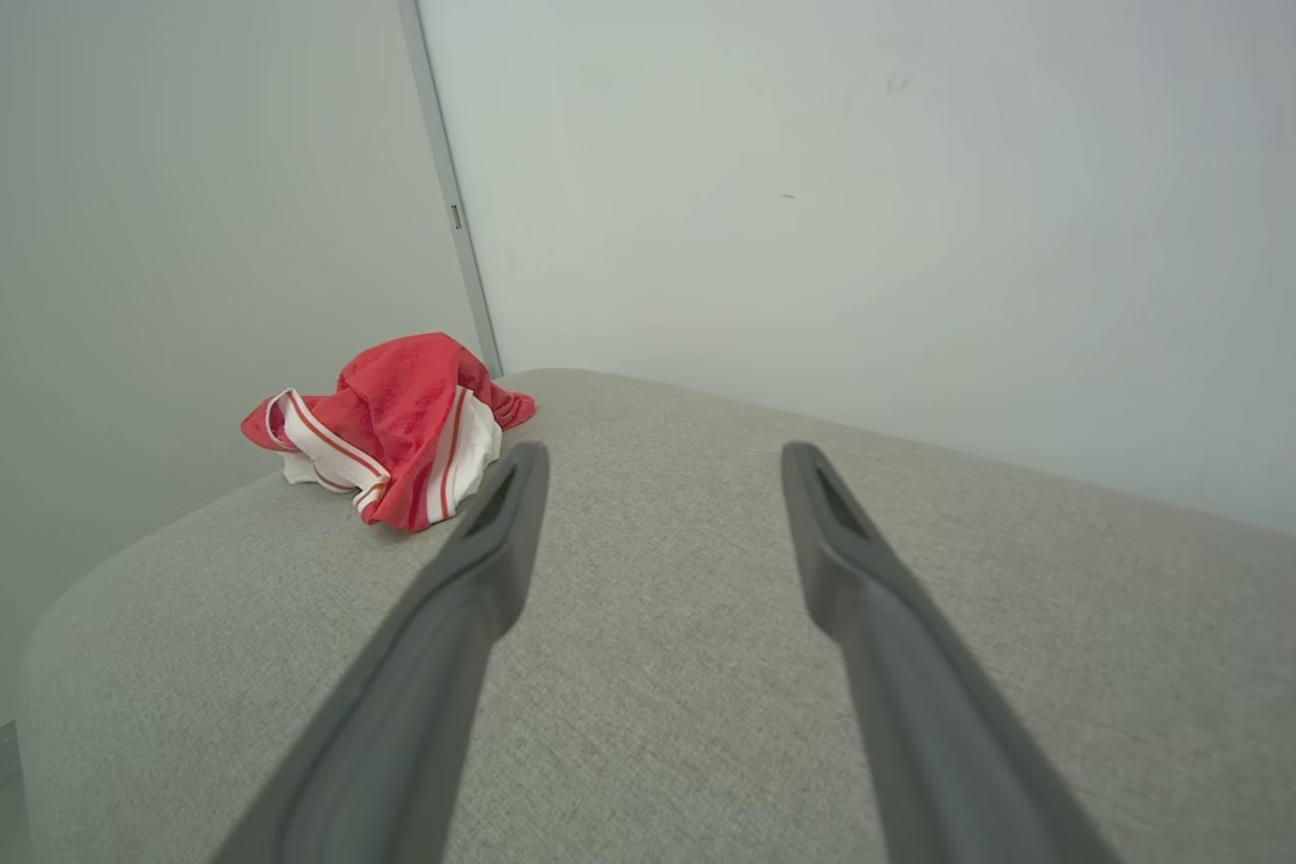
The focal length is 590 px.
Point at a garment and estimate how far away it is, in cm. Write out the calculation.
Position in the image: (394, 426)
Edges: (330, 490), (450, 338)
Size in the image = √((450 - 330)² + (490 - 338)²) = 194 px
Physical size ≈ 14.2 cm
Distance = focal length × physical size / size in the image = 590 × 14.2 / 194 = 43.2 cm
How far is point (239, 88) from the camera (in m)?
0.692
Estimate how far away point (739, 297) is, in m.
0.675
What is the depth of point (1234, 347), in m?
0.408
